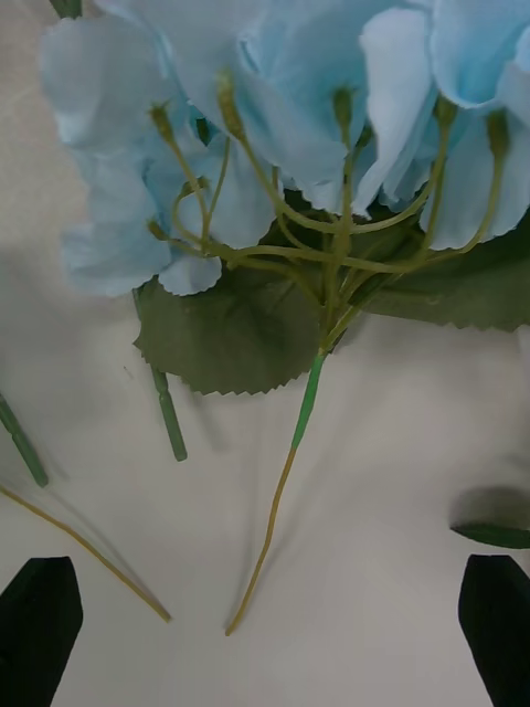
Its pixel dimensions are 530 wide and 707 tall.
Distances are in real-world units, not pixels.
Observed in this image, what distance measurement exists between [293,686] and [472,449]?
0.617ft

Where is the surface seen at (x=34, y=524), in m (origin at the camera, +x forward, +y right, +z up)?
(0.250, -0.130, -0.098)

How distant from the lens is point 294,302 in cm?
17.8

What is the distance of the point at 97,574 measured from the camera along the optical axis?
0.837ft

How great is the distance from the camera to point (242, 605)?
24.1 cm

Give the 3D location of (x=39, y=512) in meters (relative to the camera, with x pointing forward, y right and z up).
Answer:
(0.245, -0.125, -0.089)

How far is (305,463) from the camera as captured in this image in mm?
205

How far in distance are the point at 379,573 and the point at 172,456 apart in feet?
0.395

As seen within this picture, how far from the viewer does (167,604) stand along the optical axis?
9.96 inches

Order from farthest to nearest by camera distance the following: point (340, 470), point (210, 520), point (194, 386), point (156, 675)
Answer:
point (156, 675)
point (210, 520)
point (340, 470)
point (194, 386)

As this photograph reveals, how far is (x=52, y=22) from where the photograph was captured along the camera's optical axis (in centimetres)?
16.1

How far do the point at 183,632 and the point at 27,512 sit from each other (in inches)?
4.62

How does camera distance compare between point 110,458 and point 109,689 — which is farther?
point 109,689

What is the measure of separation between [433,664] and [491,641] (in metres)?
0.192

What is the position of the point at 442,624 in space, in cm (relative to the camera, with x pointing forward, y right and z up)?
(22.3, 9.5, -14.0)

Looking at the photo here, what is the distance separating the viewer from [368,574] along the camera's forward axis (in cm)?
22.0

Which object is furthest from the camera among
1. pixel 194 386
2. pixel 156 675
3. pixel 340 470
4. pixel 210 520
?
pixel 156 675

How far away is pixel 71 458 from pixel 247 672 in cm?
16.9

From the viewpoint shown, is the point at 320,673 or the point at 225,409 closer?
the point at 225,409

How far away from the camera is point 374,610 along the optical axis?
22.7 centimetres

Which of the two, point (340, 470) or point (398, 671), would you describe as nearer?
point (340, 470)

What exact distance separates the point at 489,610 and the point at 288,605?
0.176 m

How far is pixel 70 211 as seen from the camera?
0.184m
